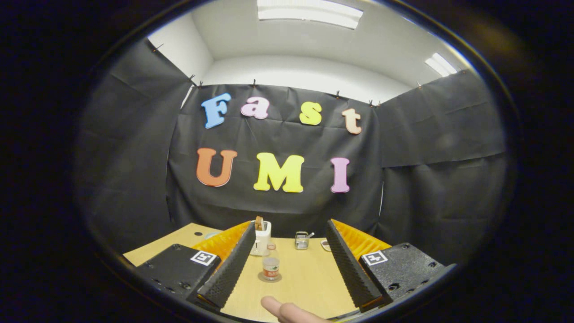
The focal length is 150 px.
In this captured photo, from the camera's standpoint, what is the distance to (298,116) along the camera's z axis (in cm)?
116.1

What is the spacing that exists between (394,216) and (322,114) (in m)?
1.17

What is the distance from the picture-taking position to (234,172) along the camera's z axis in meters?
1.00

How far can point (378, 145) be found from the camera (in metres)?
1.18

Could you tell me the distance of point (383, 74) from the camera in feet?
5.04

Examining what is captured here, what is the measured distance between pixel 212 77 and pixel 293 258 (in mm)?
2216

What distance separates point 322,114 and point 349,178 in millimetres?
668

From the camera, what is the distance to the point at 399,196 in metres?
0.92

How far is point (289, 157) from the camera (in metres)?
1.08

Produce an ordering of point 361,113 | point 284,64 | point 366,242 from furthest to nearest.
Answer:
point 284,64 > point 361,113 > point 366,242

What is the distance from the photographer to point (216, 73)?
4.419 feet

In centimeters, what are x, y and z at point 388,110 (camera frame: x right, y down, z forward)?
(96.1, -63.5, 110.9)

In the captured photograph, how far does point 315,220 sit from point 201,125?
4.158 feet

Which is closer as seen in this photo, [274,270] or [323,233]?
[274,270]

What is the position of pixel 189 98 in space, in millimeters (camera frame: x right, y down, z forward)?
(-989, -771, 1024)

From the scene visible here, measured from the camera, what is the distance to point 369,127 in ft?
3.98

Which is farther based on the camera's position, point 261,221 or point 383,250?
point 261,221

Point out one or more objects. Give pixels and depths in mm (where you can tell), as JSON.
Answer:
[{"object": "wooden table", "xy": [309, 287]}, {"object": "white cup", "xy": [261, 240], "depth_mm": 591}, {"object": "round coaster", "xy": [271, 281]}, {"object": "small metal basket", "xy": [302, 241], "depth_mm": 727}]
